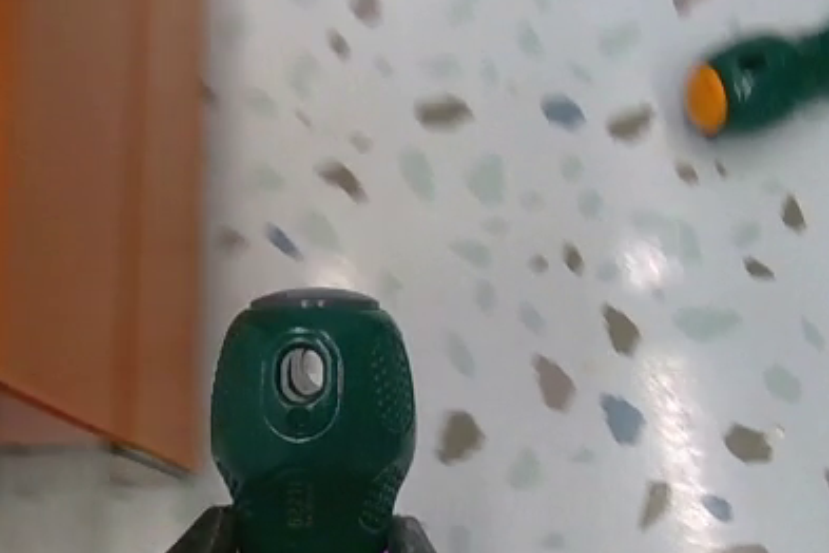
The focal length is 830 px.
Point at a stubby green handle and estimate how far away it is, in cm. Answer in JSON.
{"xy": [311, 406], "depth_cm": 12.3}
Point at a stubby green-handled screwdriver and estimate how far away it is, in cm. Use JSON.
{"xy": [760, 79], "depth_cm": 27.7}
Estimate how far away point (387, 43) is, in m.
0.330
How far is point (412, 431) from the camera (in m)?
0.133
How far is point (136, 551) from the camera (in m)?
0.292
